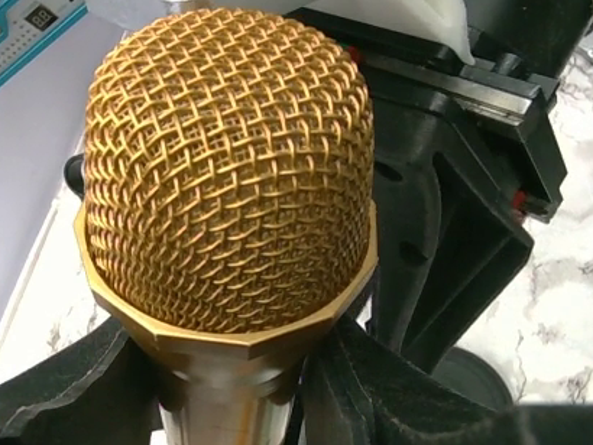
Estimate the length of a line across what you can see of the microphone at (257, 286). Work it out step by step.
Actual size: about 4.5 cm
Edge pixels: (91, 286), (363, 286)
Size in the image = 363 - 91 = 272 px
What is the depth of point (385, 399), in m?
0.077
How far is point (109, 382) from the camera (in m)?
0.089
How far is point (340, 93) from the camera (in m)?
0.081
